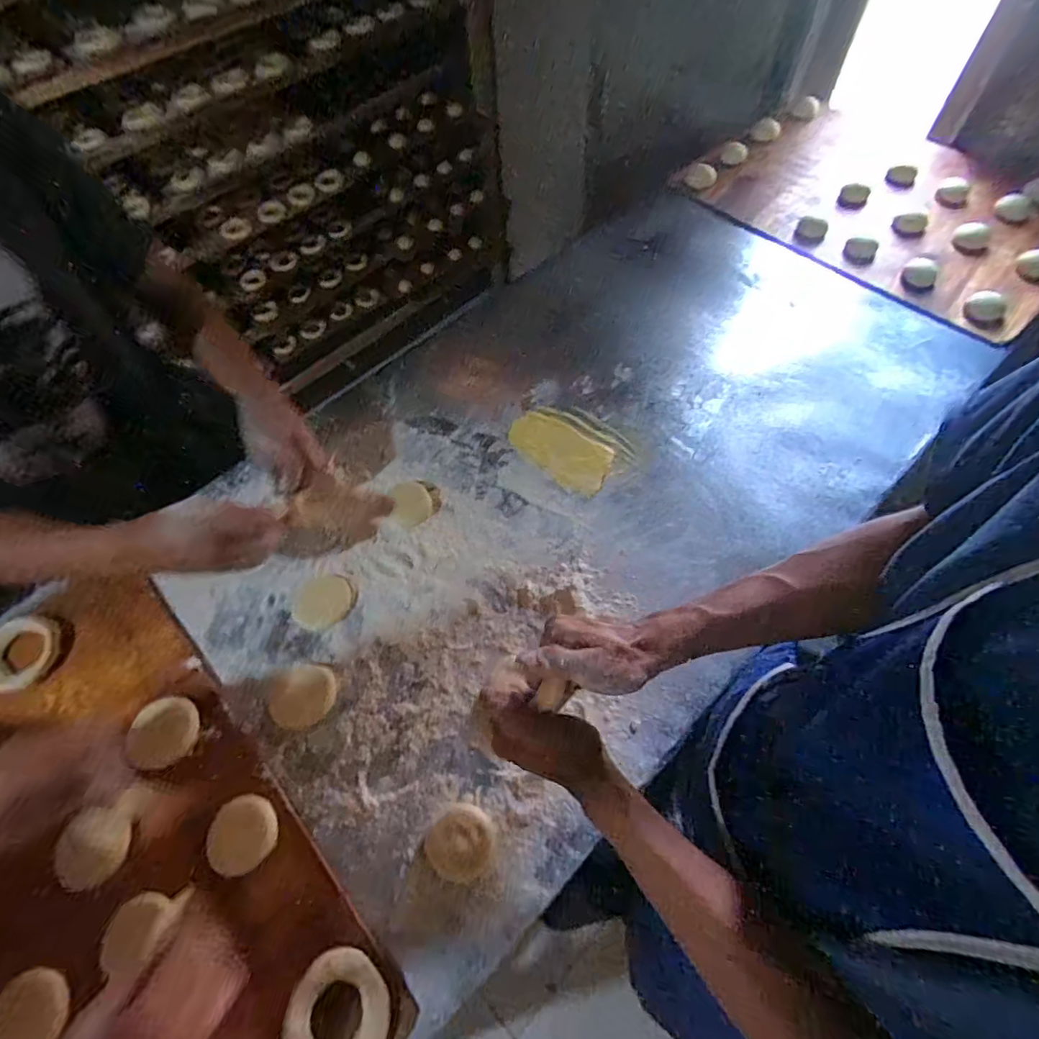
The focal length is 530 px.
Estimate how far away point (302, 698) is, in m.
0.55
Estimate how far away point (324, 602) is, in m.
0.60
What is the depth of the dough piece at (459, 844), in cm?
47.8
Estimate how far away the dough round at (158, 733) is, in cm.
53.7
